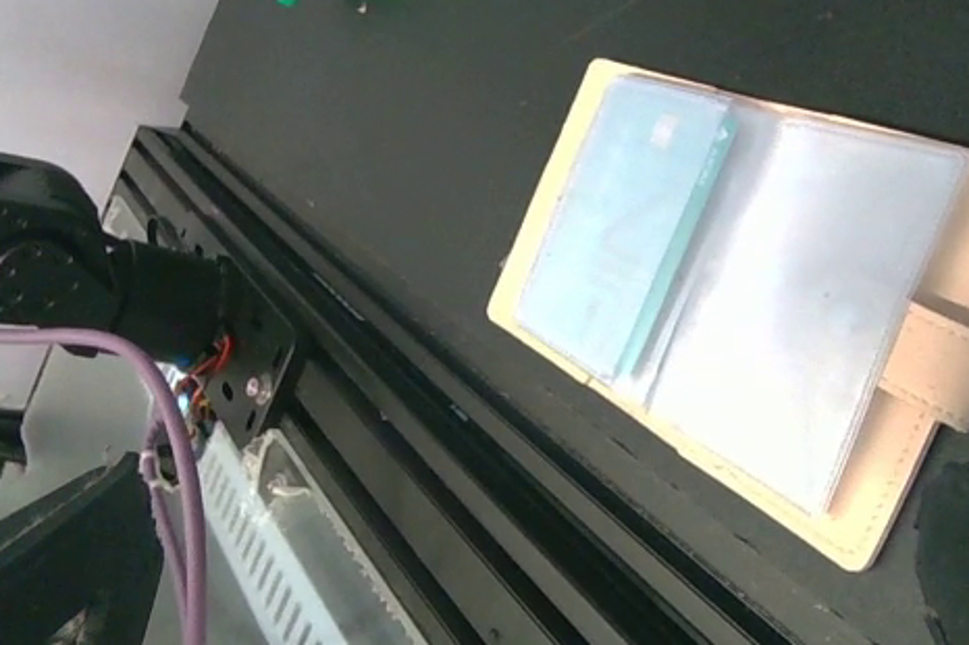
With respect to the picture, does the card holder @ x=945, y=365 head down or up to reach the teal credit card @ x=643, y=173?
up
Which side is the teal credit card @ x=643, y=173 on compared to the card holder @ x=945, y=365 in the image, right or left?
left
From where the camera sits, is the teal credit card @ x=643, y=173 farther or closer than the card holder @ x=945, y=365?
farther
